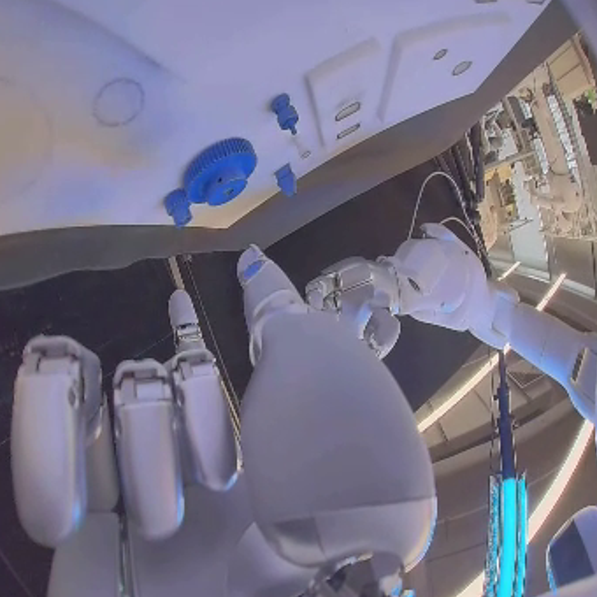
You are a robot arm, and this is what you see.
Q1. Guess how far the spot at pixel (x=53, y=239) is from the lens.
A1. The spot at pixel (x=53, y=239) sits 10.8 cm from the camera.

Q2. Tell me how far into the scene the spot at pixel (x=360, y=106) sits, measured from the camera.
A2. Seen from the camera, the spot at pixel (x=360, y=106) lies at a depth of 18.2 cm.

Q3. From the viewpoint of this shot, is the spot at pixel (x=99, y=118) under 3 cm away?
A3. no

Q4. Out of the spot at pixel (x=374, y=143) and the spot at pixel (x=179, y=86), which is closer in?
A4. Between the spot at pixel (x=374, y=143) and the spot at pixel (x=179, y=86), the one that comes first in depth is the spot at pixel (x=179, y=86).

